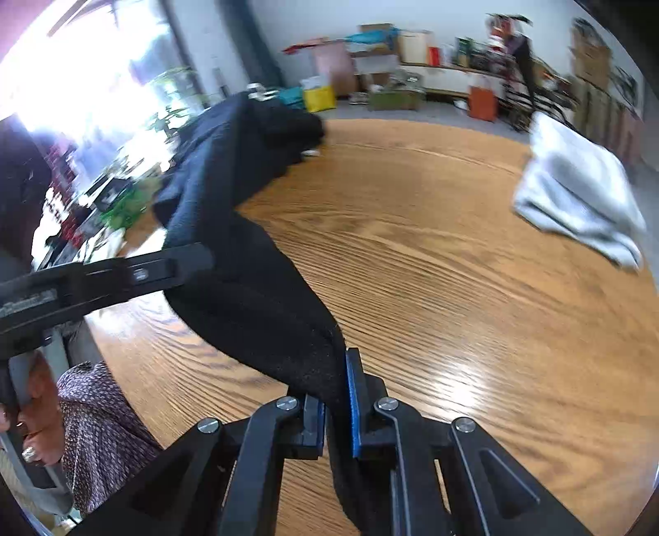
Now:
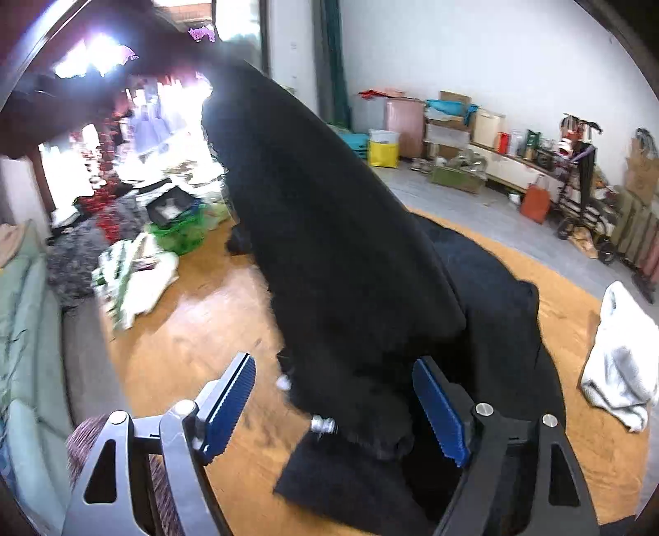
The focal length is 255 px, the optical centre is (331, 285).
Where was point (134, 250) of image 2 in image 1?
[94, 241]
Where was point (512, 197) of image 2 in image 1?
[457, 104]
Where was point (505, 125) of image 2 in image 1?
[432, 39]
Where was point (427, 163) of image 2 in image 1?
[365, 95]
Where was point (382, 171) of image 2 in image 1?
[322, 113]
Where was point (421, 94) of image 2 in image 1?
[343, 33]
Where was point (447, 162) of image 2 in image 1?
[384, 88]
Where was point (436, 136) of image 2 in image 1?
[365, 67]
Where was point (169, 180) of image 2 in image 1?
[108, 177]
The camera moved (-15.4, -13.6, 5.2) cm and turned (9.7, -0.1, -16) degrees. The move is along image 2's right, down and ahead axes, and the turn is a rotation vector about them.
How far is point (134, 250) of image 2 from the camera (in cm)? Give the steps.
Same point in image 1: (94, 241)
Lens distortion: too large to triangulate
Estimated depth ≈ 43.2 cm
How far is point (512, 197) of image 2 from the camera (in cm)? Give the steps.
Same point in image 1: (457, 104)
Lens distortion: too large to triangulate
Estimated depth ≈ 169.9 cm
